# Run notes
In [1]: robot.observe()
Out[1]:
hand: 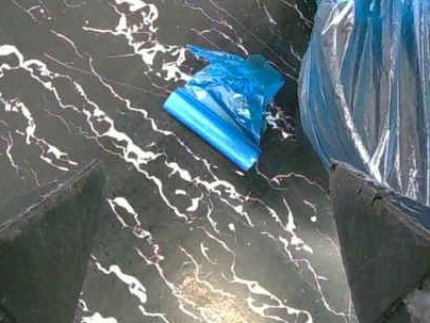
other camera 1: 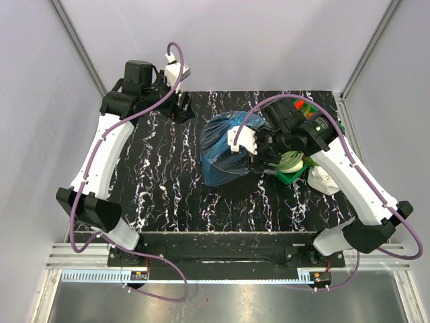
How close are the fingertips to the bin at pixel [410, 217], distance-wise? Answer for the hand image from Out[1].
7.3 cm.
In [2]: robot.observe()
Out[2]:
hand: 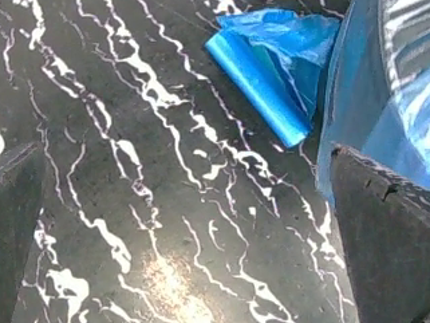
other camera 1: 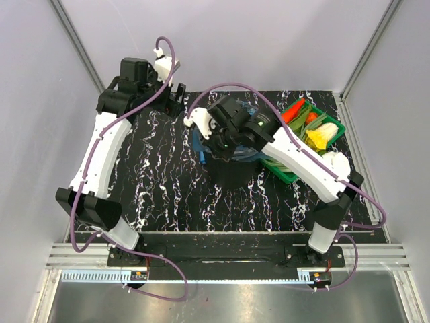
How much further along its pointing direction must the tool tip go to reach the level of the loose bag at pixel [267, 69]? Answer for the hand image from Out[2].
22.5 cm.
